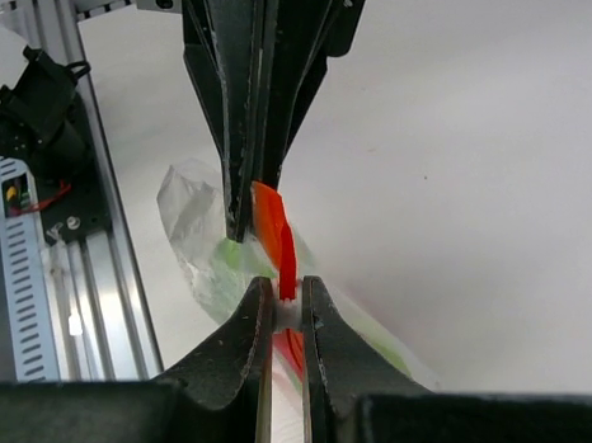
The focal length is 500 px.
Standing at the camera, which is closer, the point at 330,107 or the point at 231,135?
the point at 231,135

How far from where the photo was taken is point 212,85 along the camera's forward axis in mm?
170

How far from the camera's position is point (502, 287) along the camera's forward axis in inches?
18.34

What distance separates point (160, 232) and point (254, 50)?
1.384 feet

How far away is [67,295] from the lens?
50.0cm

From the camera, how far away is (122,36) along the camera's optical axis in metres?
0.660

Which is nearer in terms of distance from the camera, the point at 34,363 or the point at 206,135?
the point at 34,363

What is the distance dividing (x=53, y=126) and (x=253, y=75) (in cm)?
40.8

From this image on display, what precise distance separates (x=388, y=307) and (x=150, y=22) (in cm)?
49.0

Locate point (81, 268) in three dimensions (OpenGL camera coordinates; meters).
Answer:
(-0.220, -0.048, -0.512)

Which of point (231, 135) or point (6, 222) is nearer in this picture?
point (231, 135)

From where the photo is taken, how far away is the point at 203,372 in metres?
0.081

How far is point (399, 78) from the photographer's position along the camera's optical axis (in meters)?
0.587

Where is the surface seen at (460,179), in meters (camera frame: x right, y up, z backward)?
(0.173, 0.044, -0.521)

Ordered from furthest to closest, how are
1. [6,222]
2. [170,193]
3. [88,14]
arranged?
[88,14], [6,222], [170,193]

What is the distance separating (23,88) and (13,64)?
0.021 m

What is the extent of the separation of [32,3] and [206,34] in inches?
27.30

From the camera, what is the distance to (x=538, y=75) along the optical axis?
1.882 feet

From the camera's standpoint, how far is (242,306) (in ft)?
0.388

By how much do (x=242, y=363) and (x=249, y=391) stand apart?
1.3 centimetres

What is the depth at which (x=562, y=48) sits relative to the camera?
0.588 metres

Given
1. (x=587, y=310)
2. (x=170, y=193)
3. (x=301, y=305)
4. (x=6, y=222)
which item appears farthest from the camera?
(x=6, y=222)

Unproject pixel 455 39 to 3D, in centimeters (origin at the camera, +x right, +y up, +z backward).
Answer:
(19.7, 22.4, -60.8)
